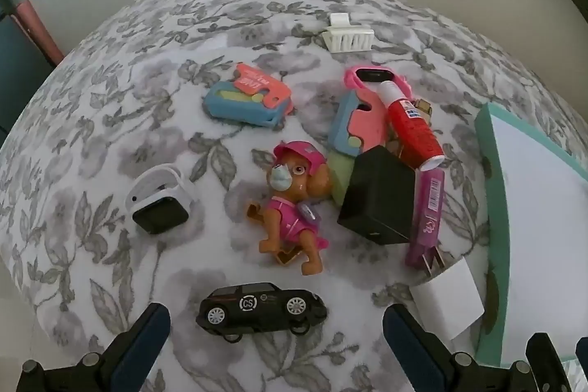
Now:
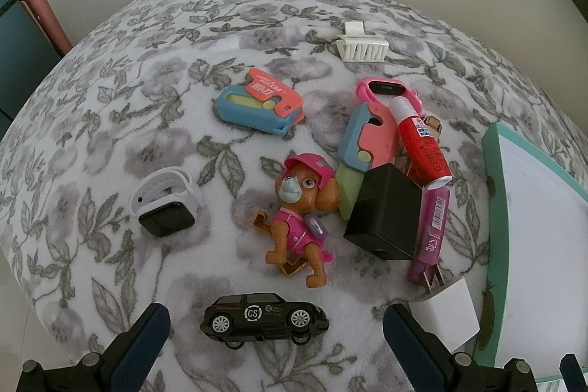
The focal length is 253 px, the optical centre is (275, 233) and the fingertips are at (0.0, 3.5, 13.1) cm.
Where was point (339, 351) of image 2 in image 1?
[340, 339]
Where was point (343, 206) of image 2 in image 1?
[335, 192]
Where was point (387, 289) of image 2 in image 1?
[385, 274]
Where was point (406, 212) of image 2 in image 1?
[400, 195]
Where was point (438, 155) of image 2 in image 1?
[429, 135]
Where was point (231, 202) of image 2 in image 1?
[224, 195]
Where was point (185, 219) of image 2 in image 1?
[179, 214]
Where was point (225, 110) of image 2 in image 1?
[214, 106]
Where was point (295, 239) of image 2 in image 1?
[288, 226]
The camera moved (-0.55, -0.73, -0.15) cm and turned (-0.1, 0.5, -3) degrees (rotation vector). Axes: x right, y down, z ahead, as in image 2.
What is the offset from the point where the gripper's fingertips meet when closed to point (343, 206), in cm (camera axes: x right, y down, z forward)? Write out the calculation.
In image 1: (335, 192)
Lens distortion: small
Without the rotation = (335, 192) rotated by (0.1, -0.5, 3) degrees = (335, 195)
Parallax in y = 195 - 206 = -11 px
Pixels from centre = 195 - 233 = -38 px
Depth = (focal length × move down - pixels from centre × move ahead) / parallax = (253 × (-0.73) - (-38) × (-0.15)) / (-11) = (-184.69 - 5.7) / (-11) = -190.39 / (-11) = 17.3 cm
Right of the camera = (x - centre x) × depth / focal length = (343 - 275) × 17.3 / 253 = 4.6 cm
Down from the camera = (y - centre y) × depth / focal length = (206 - 233) × 17.3 / 253 = -1.8 cm
From the fingertips = (right, down, depth) - fingertips = (4.6, -1.8, 17.3) - (0.0, 3.5, 13.1) = (4.6, -5.3, 4.2) cm
Would closing now pinch that exact spot? no
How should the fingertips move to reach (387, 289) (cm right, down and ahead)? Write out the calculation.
In image 1: (385, 274)
Lens distortion: too large to triangulate
Depth by eye ≈ 15.9 cm
Right of the camera ≈ 7.7 cm
Down from the camera ≈ 3.9 cm
From the fingertips = (right, down, depth) - fingertips = (7.7, 3.9, 15.9) - (0.0, 3.5, 13.1) = (7.7, 0.4, 2.8) cm
Would closing now pinch that exact spot? no
